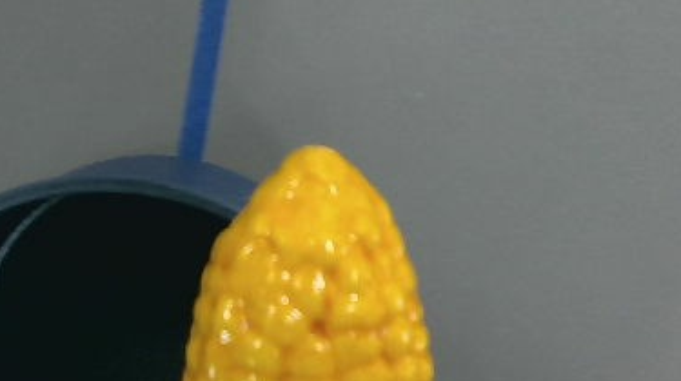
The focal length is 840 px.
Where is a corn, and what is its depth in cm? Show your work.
Location: (309, 363)
Edges: (193, 326), (425, 326)
Span in the image = 425 − 193 = 232 px
True span ≈ 4.5 cm
Depth = focal length × true span / span in the image = 840 × 4.5 / 232 = 16.3 cm
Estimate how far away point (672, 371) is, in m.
0.310
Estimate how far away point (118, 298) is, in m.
0.311
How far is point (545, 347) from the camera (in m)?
0.314
